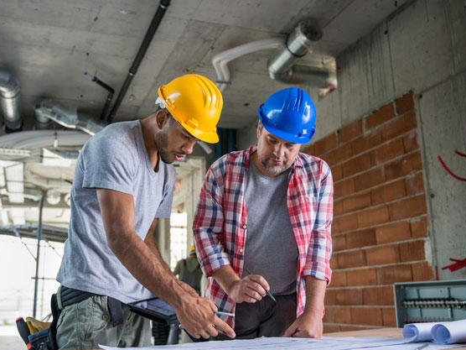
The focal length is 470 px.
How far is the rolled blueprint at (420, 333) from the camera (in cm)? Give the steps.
Edges: (403, 337), (437, 322)
Physical size ≈ 10.0 cm
Size in pixels = sqrt((437 - 403)^2 + (337 - 322)^2) = 37 px
Distance = focal length * physical size / size in pixels = 470 * 10.0 / 37 = 127.0 cm
